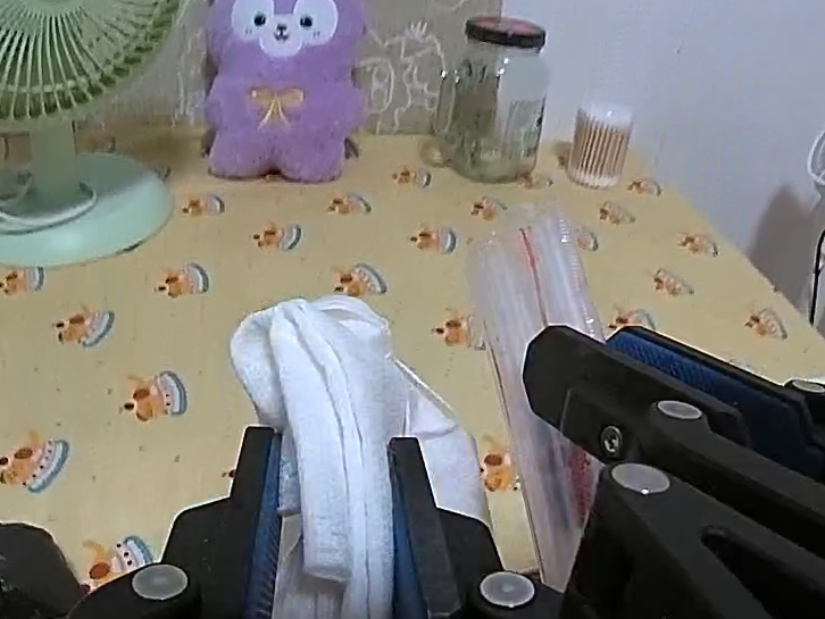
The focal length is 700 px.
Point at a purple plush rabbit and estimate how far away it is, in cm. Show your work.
Position in the image: (280, 66)
Endpoints: (209, 55), (356, 57)
Apparent span = √((356 − 209)² + (57 − 55)²) = 147 px
Real span ≈ 13.1 cm
Distance = focal length × real span ÷ apparent span = 700 × 13.1 ÷ 147 = 62.4 cm
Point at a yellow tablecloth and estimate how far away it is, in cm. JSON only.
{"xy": [44, 339], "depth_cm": 40.9}
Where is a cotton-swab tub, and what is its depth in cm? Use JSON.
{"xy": [601, 145], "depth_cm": 62.0}
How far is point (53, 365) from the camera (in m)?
0.387
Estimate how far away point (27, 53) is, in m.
0.367
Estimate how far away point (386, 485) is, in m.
0.101
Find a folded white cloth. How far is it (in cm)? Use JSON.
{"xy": [340, 384], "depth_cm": 11.2}
